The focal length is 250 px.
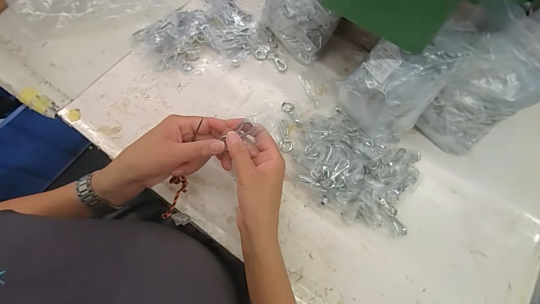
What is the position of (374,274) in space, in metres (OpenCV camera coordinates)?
(0.159, 0.186, 0.386)

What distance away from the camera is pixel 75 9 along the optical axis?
500mm

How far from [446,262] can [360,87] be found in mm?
306

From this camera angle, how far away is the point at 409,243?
0.405 m

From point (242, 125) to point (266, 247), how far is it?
159 mm

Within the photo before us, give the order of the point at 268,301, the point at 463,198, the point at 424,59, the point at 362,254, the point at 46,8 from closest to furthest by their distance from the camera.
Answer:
the point at 268,301, the point at 424,59, the point at 362,254, the point at 463,198, the point at 46,8

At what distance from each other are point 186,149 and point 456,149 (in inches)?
17.81

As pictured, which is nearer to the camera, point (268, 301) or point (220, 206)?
point (268, 301)

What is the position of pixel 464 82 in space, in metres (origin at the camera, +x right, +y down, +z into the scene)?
(0.288, -0.104, 0.376)

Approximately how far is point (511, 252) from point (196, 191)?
0.510 meters

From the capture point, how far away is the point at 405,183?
0.411 m

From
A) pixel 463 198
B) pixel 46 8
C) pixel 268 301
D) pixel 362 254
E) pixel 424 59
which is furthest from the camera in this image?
pixel 46 8

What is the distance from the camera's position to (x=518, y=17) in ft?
1.050

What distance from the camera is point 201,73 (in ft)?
1.650

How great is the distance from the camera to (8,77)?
468 millimetres

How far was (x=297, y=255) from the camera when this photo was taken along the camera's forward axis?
1.287ft

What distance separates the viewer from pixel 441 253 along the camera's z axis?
1.320ft

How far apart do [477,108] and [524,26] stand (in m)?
0.114

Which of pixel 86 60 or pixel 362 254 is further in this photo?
pixel 86 60

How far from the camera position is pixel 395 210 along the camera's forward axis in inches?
16.06

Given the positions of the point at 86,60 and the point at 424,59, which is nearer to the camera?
the point at 424,59

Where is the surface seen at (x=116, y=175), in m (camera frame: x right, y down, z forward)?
(-0.194, 0.029, 0.320)

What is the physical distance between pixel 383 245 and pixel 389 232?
0.95 inches
